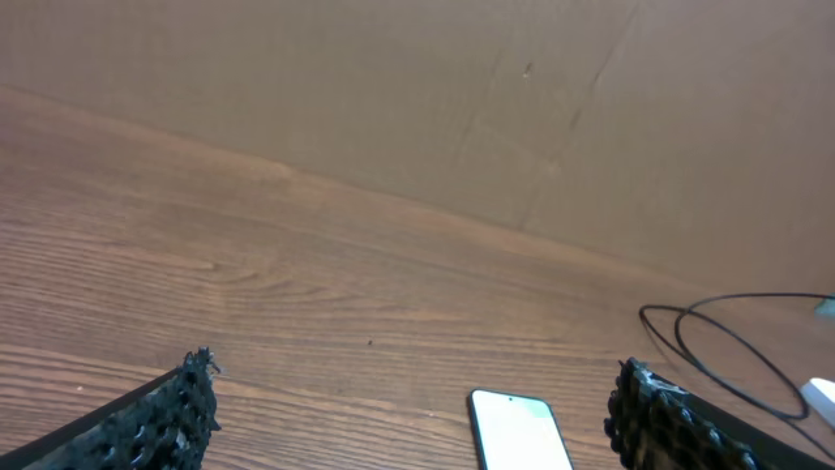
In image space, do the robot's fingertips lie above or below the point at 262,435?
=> above
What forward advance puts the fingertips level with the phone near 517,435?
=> ~15.5 centimeters
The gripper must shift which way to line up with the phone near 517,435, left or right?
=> right
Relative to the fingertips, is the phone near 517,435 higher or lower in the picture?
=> lower
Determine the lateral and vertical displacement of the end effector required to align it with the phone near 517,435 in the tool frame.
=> 7.7 centimeters right and 21.1 centimeters down
